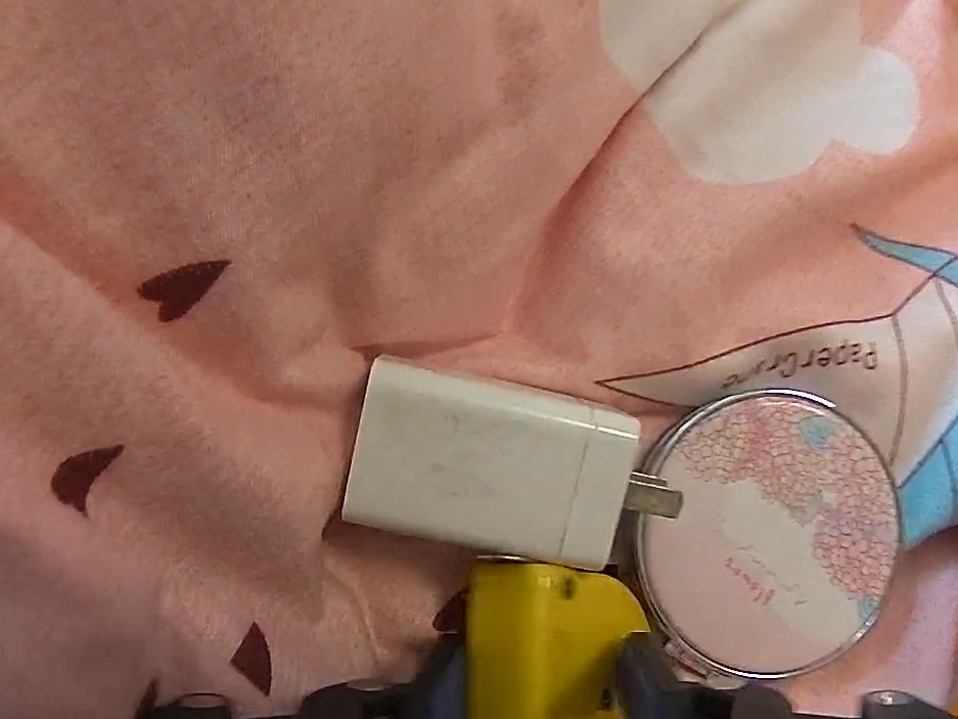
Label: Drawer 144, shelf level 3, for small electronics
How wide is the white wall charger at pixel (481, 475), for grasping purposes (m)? 0.033
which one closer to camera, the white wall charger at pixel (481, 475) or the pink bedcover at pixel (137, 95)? pink bedcover
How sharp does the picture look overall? A bit soft and grainy
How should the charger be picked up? Grip its sides, avoiding the metal prongs
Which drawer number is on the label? The label says drawer 144.
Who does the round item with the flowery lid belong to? I can't tell who owns it from the photo.
